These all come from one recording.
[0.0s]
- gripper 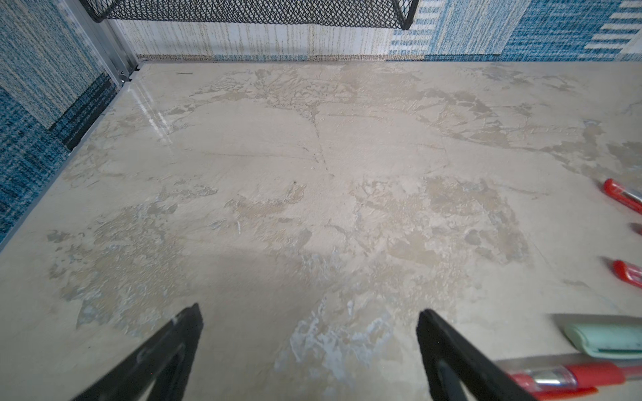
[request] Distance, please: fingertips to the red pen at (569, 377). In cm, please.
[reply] It's 16.2cm.
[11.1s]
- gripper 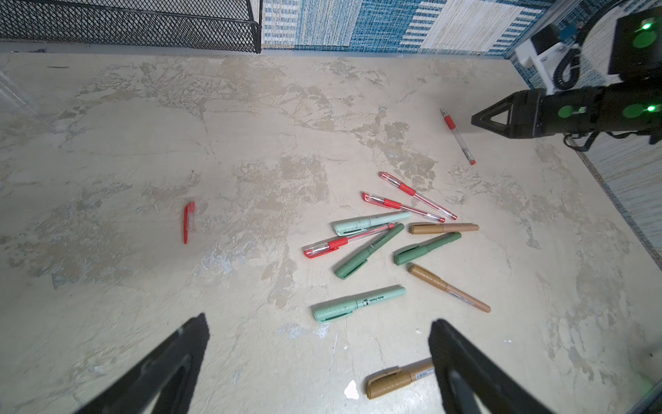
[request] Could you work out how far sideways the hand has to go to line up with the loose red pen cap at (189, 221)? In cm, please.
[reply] About 16.4cm left, I think.
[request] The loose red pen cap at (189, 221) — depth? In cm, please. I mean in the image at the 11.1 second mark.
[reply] Around 30.3cm.
